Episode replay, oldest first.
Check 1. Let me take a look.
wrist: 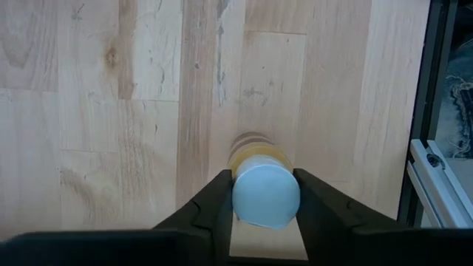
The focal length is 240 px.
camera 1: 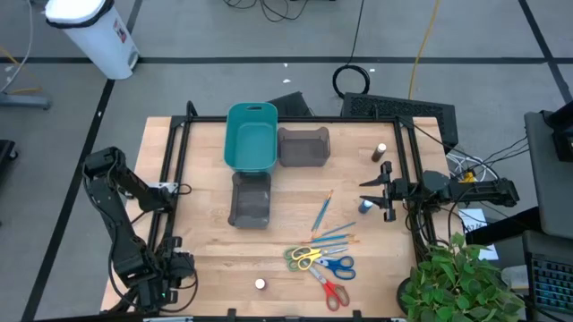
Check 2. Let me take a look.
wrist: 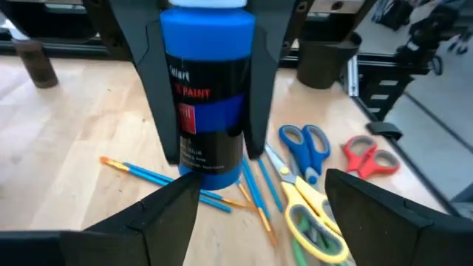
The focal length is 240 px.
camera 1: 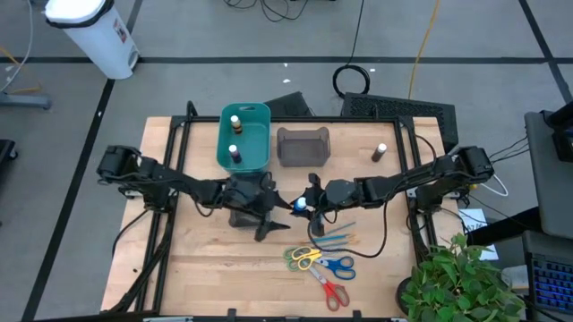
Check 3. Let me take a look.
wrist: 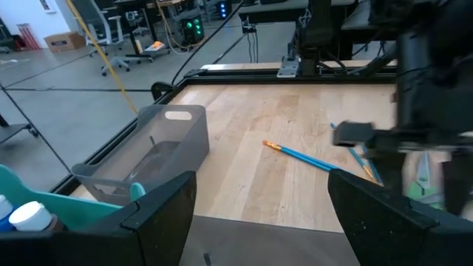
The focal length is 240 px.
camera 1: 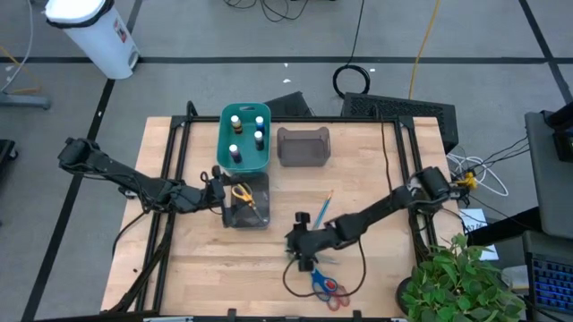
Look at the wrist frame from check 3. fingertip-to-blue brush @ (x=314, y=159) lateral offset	right: 4 inches
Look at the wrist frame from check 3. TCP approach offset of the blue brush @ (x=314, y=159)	10 inches
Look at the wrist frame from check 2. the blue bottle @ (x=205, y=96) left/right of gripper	left
